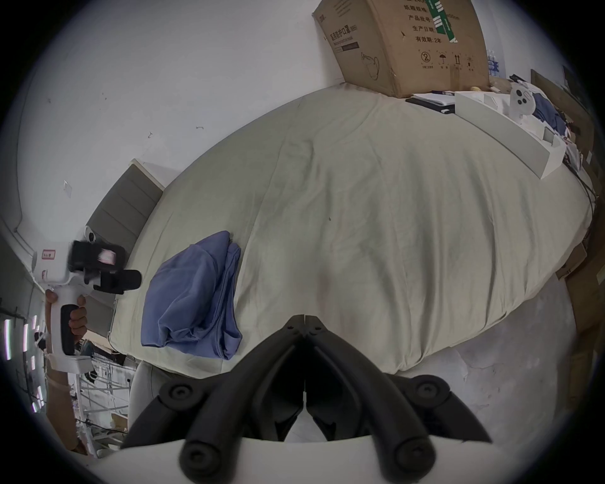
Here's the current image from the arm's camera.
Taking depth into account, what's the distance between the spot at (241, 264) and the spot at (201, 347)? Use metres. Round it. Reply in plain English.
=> Taking depth into account, the spot at (241, 264) and the spot at (201, 347) are 0.14 m apart.
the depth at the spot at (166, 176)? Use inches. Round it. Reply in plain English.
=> The spot at (166, 176) sits 42 in from the camera.
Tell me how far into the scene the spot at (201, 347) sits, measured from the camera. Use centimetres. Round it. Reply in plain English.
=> From where the picture was taken, the spot at (201, 347) is about 20 cm away.
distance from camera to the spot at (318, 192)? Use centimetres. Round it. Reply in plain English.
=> The camera is separated from the spot at (318, 192) by 28 cm.
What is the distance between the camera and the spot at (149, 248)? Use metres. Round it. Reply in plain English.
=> From the lens, the spot at (149, 248) is about 0.54 m away.
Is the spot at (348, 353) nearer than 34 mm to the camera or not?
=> No
